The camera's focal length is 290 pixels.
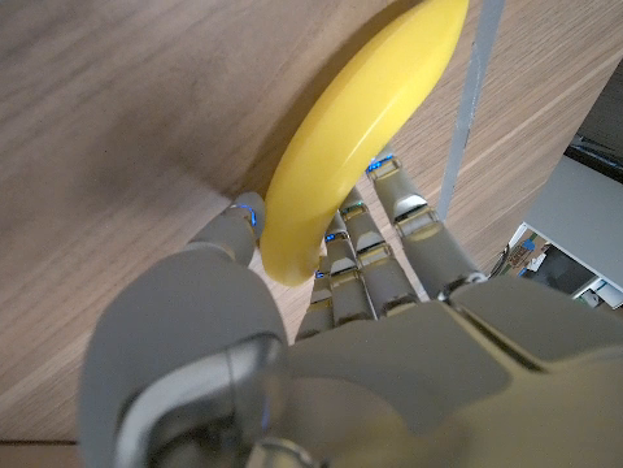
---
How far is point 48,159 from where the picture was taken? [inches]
3.7
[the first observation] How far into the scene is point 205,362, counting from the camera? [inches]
2.1
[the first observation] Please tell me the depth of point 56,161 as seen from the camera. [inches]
3.7
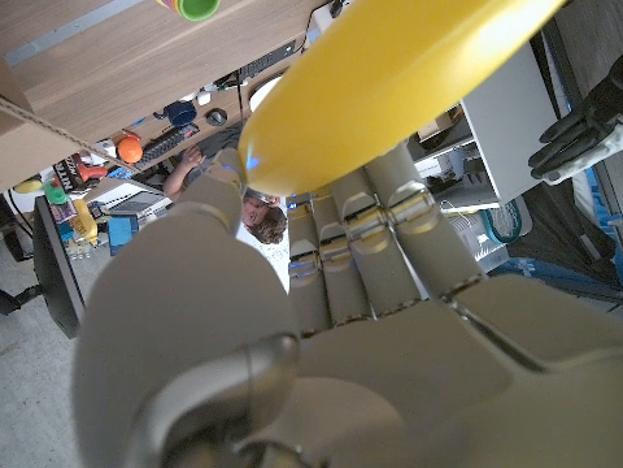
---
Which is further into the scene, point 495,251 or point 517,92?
point 495,251
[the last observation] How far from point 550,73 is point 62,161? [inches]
85.5
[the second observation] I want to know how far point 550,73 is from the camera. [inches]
63.9
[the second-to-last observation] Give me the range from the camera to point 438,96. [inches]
7.7
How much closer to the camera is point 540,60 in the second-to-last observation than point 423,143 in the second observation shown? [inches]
80.0
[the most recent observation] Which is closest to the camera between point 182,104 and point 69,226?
point 182,104
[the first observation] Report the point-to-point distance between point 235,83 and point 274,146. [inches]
1.4
